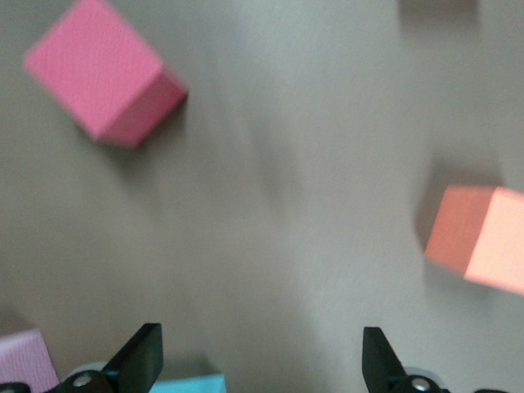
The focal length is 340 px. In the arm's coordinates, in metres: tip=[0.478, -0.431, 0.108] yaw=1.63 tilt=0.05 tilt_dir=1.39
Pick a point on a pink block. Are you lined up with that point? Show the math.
Pink block: pixel (91, 61)
Spot straight below the gripper: (265, 277)
Gap right in the picture ≈ -0.098 m
Gap up in the picture ≈ 0.151 m
Picture right, in the arm's axes = (cos(yaw), sin(yaw)) = (cos(1.63), sin(1.63)) = (-0.059, 0.998)
Picture up, in the arm's axes = (-sin(yaw), cos(yaw)) = (-0.998, -0.059)
Move = gap right × picture right + gap up × picture up = -0.098 × (-0.059, 0.998) + 0.151 × (-0.998, -0.059) = (-0.145, -0.107) m
New position = tip + move = (0.478, -0.431) + (-0.145, -0.107) = (0.333, -0.538) m
Length of the move = √((-0.145)² + (-0.107)²) = 0.180 m
Lined up (within 0.02 m)? 0.180 ≥ 0.02, so no
